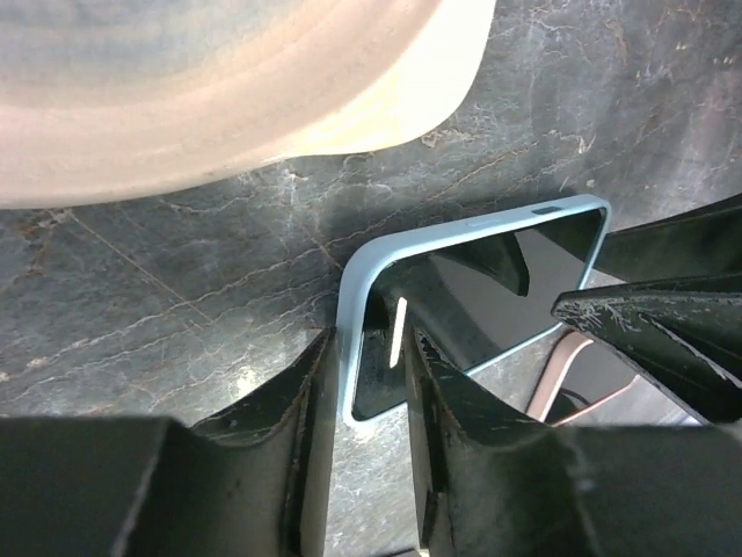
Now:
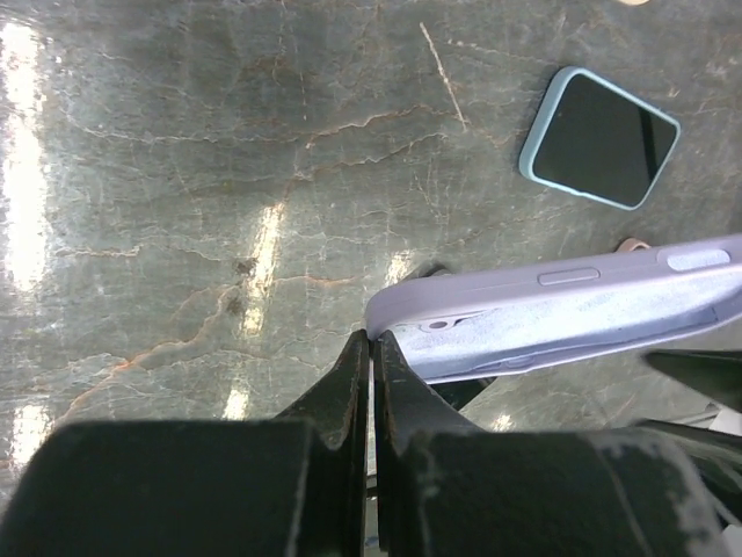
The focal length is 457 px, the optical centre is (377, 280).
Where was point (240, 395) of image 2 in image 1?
out of view
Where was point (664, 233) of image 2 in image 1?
hidden
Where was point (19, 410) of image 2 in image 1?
out of view
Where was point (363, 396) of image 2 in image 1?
on the gripper
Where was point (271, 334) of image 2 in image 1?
out of view
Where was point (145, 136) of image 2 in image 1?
out of view
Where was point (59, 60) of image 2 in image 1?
out of view
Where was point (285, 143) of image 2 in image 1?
out of view
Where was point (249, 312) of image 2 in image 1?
out of view
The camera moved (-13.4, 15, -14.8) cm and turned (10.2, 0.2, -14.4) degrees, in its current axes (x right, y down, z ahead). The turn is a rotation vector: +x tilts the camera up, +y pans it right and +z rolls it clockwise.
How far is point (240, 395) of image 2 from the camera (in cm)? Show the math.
Same point in image 1: out of view, so can't triangulate
Depth by eye ~ 29.2 cm
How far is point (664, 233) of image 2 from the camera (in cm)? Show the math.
Same point in image 1: hidden, so can't triangulate
Depth by eye ~ 44.8 cm
